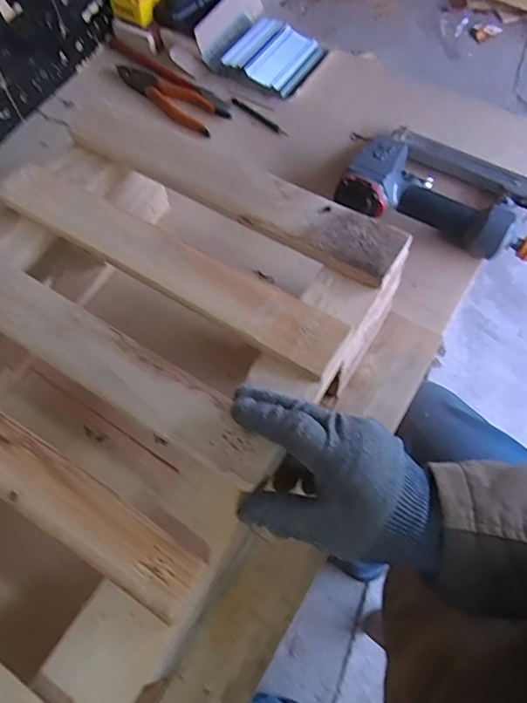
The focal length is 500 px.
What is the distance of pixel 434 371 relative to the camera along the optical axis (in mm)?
1132

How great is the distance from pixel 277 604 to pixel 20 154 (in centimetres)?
63.4

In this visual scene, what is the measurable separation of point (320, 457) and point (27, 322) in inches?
10.09

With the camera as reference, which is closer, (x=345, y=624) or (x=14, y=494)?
(x=14, y=494)

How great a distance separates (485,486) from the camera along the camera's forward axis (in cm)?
32.9

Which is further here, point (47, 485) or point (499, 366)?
point (499, 366)

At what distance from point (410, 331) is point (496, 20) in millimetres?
1464

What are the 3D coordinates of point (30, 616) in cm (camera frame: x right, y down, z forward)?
(-20.6, 23.4, 44.3)

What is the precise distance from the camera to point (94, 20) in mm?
708

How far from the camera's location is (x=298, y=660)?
0.916 meters

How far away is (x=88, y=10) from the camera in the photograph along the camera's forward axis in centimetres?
68.9

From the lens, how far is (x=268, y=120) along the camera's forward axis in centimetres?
66.9

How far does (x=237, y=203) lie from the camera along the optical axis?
451mm

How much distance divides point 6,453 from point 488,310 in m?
1.112

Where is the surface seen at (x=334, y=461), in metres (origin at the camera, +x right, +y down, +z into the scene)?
(0.044, 0.069, 0.312)

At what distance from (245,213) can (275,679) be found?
835 mm

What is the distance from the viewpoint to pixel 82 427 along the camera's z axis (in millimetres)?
503

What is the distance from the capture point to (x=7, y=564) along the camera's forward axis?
45.9cm

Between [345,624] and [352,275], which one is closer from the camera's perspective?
[352,275]

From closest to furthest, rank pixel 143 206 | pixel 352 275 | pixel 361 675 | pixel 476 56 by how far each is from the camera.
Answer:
pixel 352 275, pixel 143 206, pixel 361 675, pixel 476 56

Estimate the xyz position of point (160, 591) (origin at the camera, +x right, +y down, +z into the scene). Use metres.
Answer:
(-0.063, 0.148, 0.308)

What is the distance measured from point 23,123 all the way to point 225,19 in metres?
0.320

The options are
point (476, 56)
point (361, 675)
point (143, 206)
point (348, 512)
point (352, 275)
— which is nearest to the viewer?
point (348, 512)
